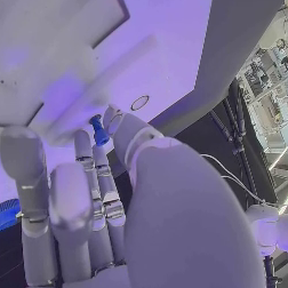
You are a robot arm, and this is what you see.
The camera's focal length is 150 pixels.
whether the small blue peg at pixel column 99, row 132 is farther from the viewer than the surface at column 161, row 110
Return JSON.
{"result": false}
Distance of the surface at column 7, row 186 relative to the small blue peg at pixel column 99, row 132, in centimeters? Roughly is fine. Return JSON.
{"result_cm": 12}
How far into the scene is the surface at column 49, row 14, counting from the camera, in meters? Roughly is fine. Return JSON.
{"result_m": 0.04}
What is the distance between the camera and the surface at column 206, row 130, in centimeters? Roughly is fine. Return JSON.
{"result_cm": 66}
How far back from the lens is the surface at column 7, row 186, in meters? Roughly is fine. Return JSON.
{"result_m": 0.13}
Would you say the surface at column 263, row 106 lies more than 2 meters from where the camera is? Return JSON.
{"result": true}
